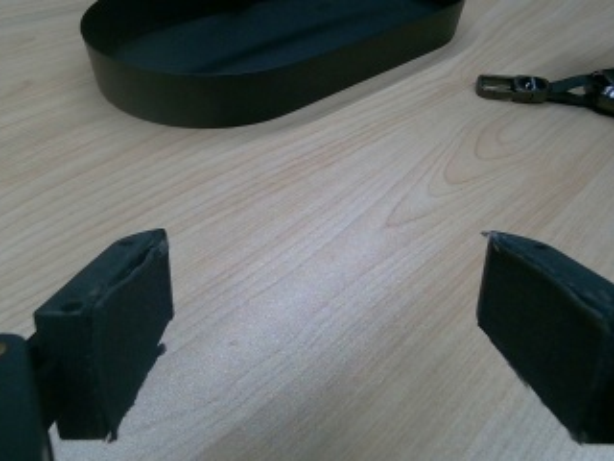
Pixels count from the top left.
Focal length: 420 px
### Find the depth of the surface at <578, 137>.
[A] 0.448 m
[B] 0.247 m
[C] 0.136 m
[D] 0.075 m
[B]

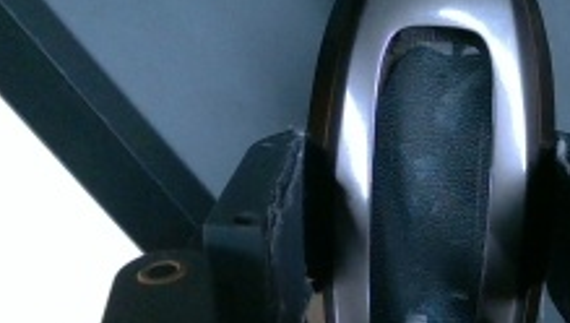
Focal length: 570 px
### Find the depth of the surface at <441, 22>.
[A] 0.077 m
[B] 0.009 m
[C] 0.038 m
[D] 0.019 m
[A]

